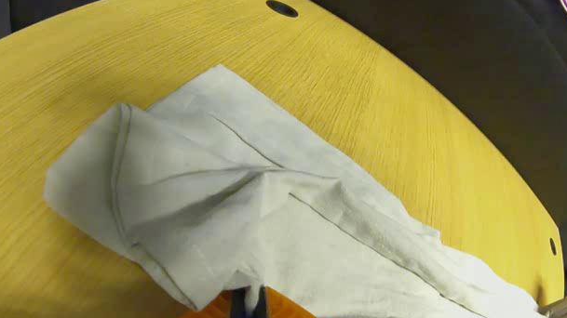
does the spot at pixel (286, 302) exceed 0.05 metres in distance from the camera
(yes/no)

Yes

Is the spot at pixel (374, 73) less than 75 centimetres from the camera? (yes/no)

Yes

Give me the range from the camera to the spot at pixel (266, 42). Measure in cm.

30.0 centimetres

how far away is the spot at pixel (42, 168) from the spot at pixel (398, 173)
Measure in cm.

28.2 centimetres

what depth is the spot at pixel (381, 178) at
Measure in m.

0.250 metres

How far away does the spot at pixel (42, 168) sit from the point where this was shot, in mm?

125 millimetres

